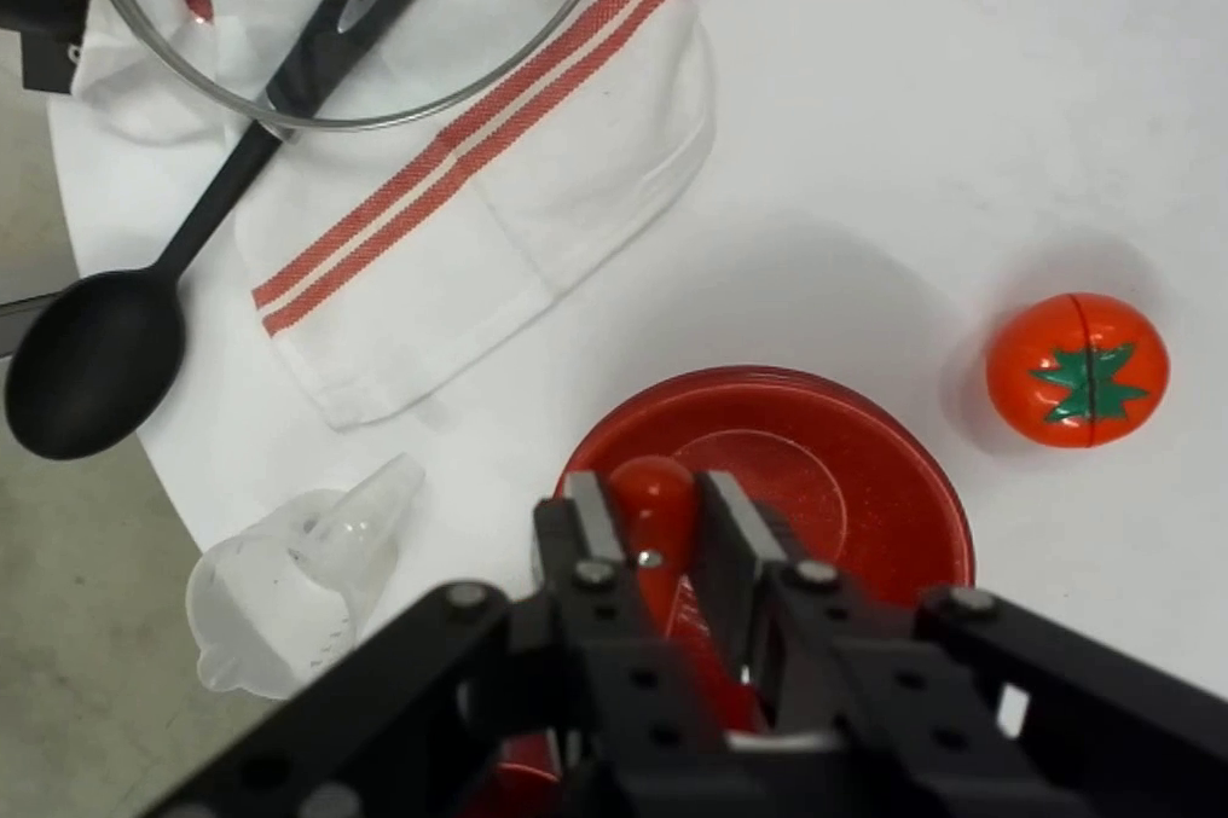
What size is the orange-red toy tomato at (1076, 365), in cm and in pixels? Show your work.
Actual size: about 5.9 cm
Opposite edges: (1073, 293), (1080, 447)
Size in pixels = sqrt((1080 - 1073)^2 + (447 - 293)^2) = 154 px
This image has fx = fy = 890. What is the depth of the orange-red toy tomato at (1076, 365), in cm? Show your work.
Depth = focal length * actual size / size in pixels = 890 * 5.9 / 154 = 34.1 cm
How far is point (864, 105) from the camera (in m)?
0.36
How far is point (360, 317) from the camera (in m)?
0.45
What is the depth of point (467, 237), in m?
0.42
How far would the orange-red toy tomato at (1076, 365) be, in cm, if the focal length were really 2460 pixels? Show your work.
Depth = focal length * actual size / size in pixels = 2460 * 5.9 / 154 = 94.2 cm
